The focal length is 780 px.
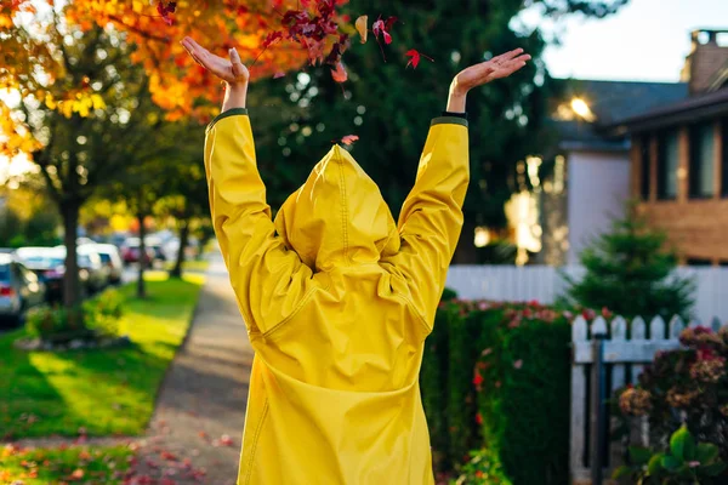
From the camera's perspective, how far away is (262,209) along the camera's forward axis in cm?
254

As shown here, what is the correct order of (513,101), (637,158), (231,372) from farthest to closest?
(637,158) > (513,101) > (231,372)

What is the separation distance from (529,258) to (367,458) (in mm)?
20307

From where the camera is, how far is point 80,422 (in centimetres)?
815

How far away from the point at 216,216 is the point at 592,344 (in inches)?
142

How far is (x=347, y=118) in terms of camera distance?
551 inches

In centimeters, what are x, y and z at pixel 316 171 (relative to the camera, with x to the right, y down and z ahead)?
(-16, -24, 260)

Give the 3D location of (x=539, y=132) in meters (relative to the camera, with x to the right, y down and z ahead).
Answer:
(3.35, -2.10, 14.84)

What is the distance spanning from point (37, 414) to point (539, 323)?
5.79 metres

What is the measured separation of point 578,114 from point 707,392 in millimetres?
15786

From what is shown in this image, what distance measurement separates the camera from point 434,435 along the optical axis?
693cm

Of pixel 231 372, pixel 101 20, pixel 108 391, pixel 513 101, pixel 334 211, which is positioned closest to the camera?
pixel 334 211

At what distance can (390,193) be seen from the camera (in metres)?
13.7

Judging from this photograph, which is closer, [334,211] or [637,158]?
[334,211]

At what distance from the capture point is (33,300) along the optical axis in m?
18.4

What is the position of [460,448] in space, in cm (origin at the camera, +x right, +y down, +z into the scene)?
(80, 171, 645)

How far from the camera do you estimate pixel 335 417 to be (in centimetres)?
248

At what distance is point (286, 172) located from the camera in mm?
13961

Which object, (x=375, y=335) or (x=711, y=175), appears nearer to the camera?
(x=375, y=335)

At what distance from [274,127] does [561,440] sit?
9.71 m

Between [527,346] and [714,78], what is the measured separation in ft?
47.3

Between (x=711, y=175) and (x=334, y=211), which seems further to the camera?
(x=711, y=175)

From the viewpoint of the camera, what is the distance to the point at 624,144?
1989 centimetres
